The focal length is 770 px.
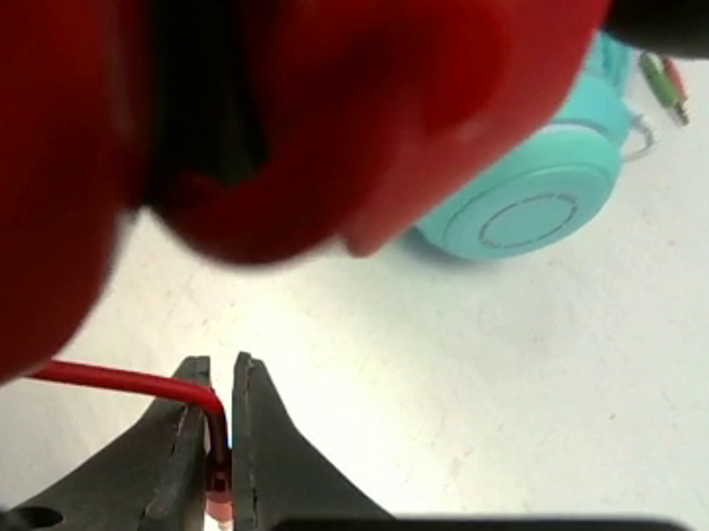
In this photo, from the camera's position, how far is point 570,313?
331 millimetres

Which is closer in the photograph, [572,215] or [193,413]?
[193,413]

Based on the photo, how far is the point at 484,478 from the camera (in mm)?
262

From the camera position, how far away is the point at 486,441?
0.887 feet

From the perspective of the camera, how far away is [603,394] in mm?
319

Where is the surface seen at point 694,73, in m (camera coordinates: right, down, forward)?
(0.214, -0.121, 0.520)

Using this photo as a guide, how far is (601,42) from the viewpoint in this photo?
0.991ft

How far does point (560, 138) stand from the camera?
248 millimetres

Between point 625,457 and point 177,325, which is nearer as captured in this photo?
point 177,325

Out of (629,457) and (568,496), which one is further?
(629,457)

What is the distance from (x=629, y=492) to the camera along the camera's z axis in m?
0.300

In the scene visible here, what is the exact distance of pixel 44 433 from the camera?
7.26 inches

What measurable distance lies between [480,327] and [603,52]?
0.371ft

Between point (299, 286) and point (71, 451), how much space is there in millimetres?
95

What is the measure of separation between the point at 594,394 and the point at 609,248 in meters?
0.083

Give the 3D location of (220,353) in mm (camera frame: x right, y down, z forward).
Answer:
(-40, 26, 225)

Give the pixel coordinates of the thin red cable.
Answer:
[120,378]

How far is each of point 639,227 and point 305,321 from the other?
215 millimetres
